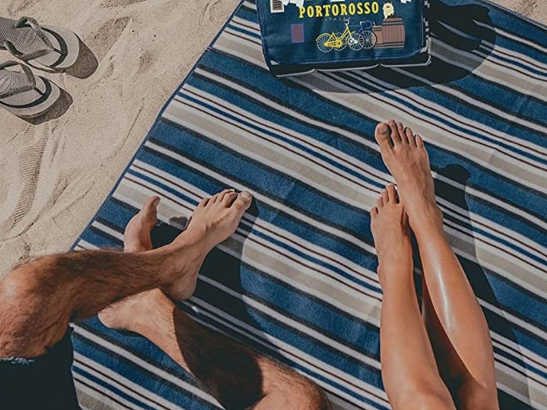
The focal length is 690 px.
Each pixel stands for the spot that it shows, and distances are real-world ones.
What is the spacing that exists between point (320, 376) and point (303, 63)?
1.01m

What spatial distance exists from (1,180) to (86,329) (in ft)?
2.23

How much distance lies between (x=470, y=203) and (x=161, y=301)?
1.03 meters

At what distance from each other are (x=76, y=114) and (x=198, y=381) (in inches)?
42.1

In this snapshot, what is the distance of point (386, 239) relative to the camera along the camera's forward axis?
84.5 inches

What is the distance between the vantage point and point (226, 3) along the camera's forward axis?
8.31 feet

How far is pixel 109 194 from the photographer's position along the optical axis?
2.37 meters

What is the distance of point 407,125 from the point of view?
2.29 meters

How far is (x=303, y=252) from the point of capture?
2240 mm

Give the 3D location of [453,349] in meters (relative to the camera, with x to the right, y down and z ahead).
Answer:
(0.52, 0.42, 2.00)

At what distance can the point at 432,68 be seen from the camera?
2.31m

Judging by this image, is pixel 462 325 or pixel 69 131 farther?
pixel 69 131

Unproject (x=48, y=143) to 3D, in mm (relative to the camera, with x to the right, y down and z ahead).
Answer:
(-815, -224, 2530)

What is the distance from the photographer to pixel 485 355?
6.52 feet

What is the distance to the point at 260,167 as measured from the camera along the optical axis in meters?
2.32

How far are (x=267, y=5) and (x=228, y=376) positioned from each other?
1.17 meters

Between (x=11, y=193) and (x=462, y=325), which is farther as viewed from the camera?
(x=11, y=193)

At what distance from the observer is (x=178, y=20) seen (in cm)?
255

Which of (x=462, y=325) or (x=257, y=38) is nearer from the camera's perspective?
(x=462, y=325)

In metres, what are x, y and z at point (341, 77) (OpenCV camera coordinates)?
(0.23, -0.43, 2.34)

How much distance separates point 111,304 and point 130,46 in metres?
1.09
